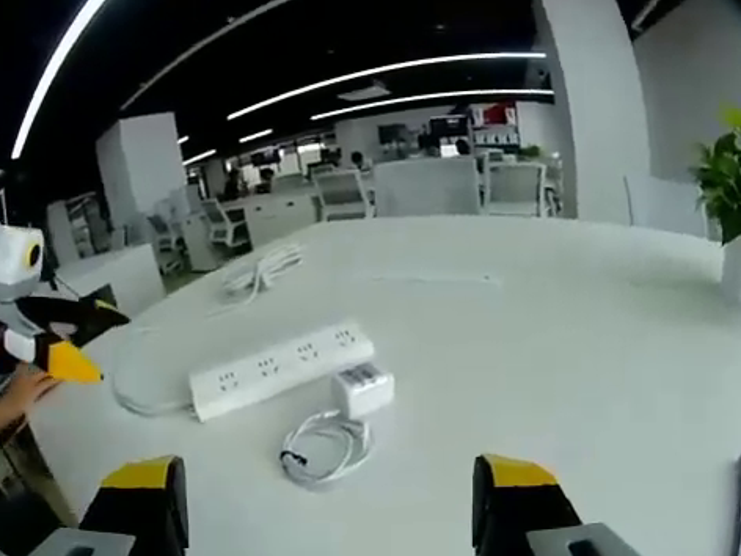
width of the charger at (363, 390)? I need it in cm. Format: JSON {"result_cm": 5.0}
